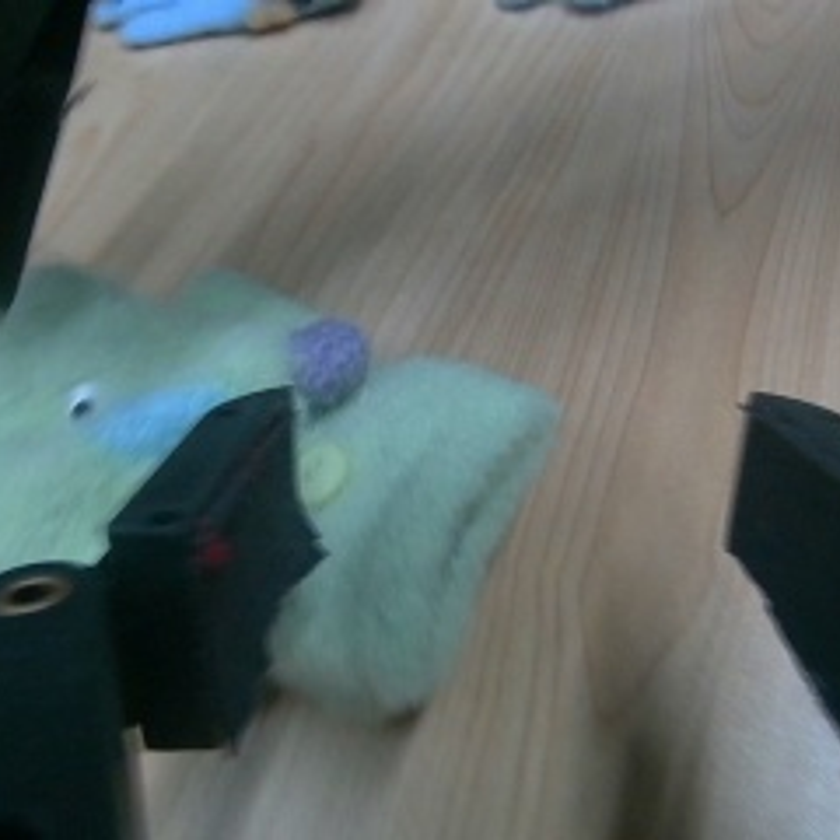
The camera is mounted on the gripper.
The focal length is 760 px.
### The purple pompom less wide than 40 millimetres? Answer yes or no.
yes

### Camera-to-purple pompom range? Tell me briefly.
Depth: 164 millimetres.

